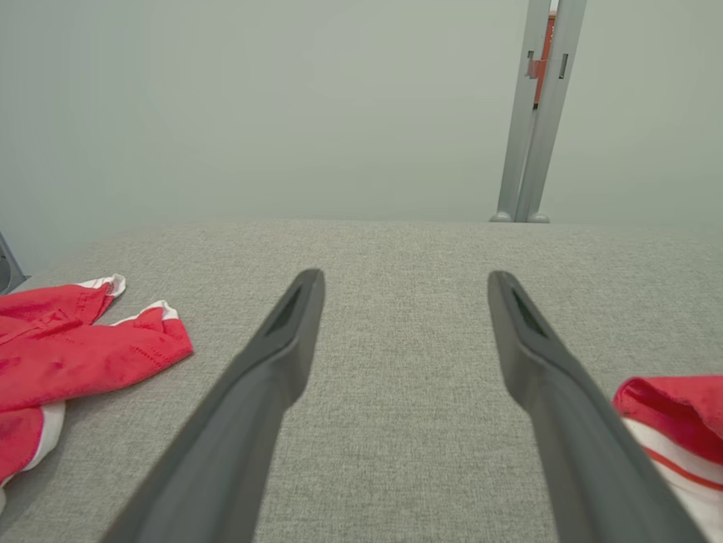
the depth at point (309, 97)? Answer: 0.628 m.
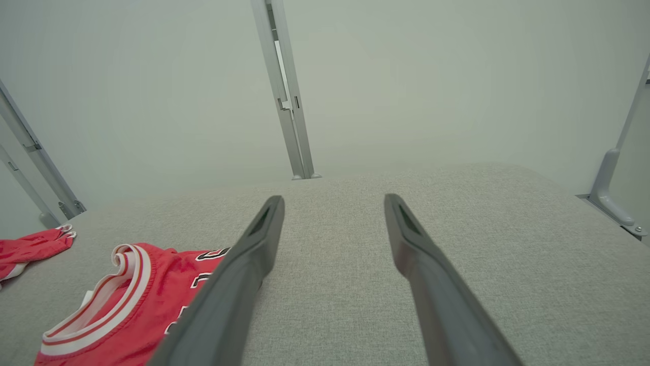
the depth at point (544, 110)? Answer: 0.695 m.
